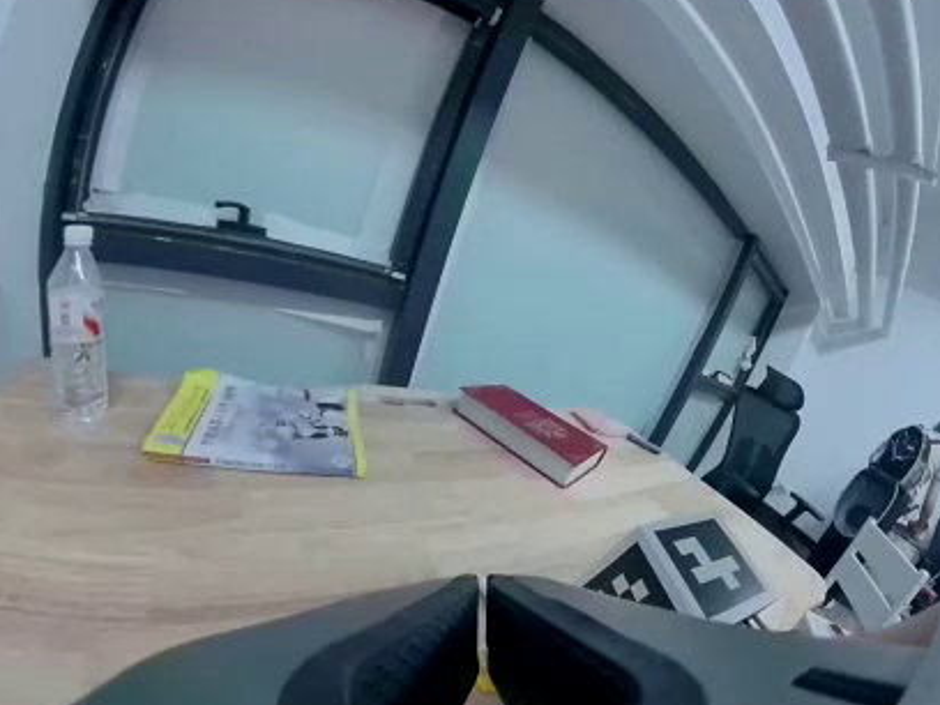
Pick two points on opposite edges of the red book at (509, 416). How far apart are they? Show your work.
Real size ≈ 28.1 cm
Endpoints: (466, 388), (589, 469)
Apparent size = √((589 − 466)² + (469 − 388)²) = 147 px
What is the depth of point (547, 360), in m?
1.38
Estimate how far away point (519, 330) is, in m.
1.25
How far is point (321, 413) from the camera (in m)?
0.49
